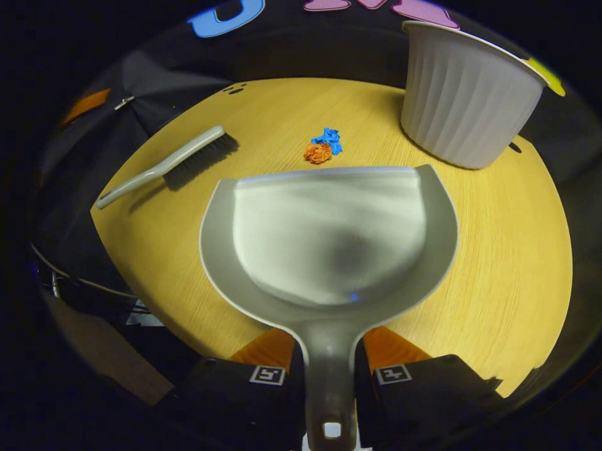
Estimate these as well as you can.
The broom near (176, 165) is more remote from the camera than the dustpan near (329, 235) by 7 cm.
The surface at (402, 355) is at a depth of 7 cm.
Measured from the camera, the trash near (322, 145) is 25 cm away.
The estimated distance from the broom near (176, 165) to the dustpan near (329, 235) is 25 cm.
